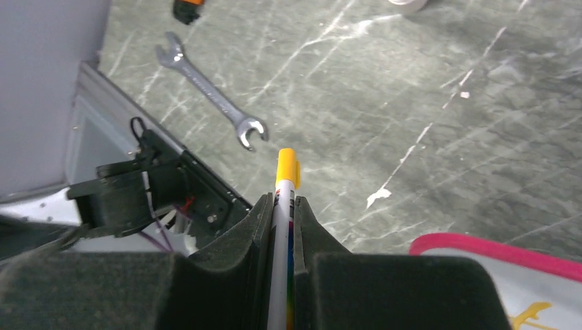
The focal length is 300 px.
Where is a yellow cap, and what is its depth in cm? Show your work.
Position in the image: (287, 165)
Edge pixels: (277, 168), (300, 168)
Size in the image = 300 - 277 = 23 px
True size ≈ 1.4 cm
Distance = focal length × true size / size in the image = 300 × 1.4 / 23 = 18.3 cm
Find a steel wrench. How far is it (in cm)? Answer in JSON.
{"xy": [172, 58], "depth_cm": 42.5}
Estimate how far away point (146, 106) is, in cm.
48.0
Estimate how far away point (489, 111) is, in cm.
27.0
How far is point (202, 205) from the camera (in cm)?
45.1
